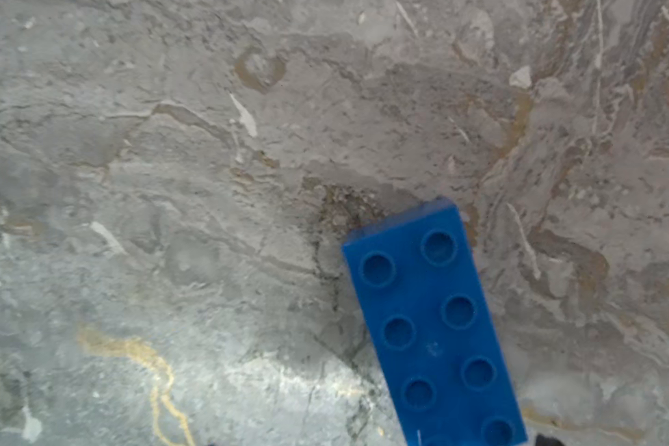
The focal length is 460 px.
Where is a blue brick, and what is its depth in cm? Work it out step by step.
Pixel: (406, 257)
Endpoints: (378, 353), (490, 318)
Size in pixels = √((490 - 378)² + (353 - 318)²) = 117 px
True size ≈ 3.0 cm
Depth = focal length × true size / size in pixels = 460 × 3.0 / 117 = 11.8 cm
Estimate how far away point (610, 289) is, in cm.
13.5
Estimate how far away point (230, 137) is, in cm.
13.5
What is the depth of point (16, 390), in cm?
14.7
